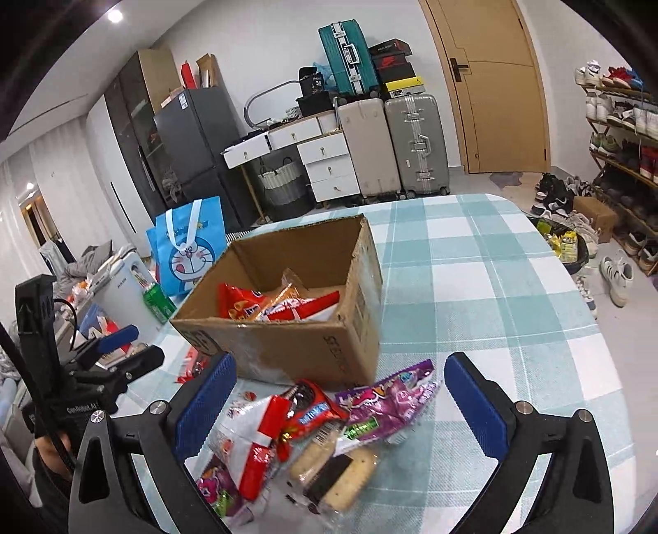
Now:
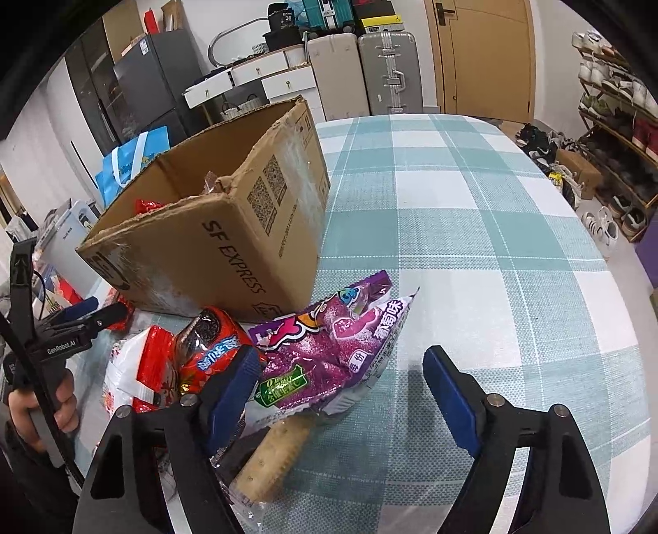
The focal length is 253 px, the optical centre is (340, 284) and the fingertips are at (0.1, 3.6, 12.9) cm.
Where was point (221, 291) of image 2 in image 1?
[315, 371]
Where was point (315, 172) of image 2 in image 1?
[376, 280]
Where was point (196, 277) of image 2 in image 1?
[300, 362]
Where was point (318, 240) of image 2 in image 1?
[379, 331]
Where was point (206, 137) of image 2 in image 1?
[280, 237]
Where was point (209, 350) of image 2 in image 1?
[307, 410]
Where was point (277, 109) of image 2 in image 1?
[344, 224]
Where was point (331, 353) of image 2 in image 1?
[393, 410]
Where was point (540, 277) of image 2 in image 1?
[539, 349]
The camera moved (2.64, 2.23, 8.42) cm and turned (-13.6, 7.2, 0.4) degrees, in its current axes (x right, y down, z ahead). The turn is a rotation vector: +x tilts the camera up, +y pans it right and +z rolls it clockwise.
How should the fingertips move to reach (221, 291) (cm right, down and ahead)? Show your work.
Same point in image 1: (315, 371)
Lens distortion: too large to triangulate
Estimated depth ≈ 14.7 cm
Right of the camera ≈ -7.5 cm
Down from the camera ≈ 0.4 cm
Offset = (right, down, depth) - fingertips = (-7.5, 0.4, 14.7) - (0.1, 3.6, 12.9) = (-7.6, -3.2, 1.8) cm
Between the fingers? no
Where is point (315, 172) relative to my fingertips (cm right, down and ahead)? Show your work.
Same point in image 1: (376, 280)
Lens distortion: too large to triangulate
Estimated depth ≈ 20.7 cm
Right of the camera ≈ -2.3 cm
Down from the camera ≈ -9.8 cm
Offset = (right, down, depth) - fingertips = (-2.3, -9.8, 20.7) - (0.1, 3.6, 12.9) = (-2.4, -13.4, 7.8) cm
Between the fingers? no
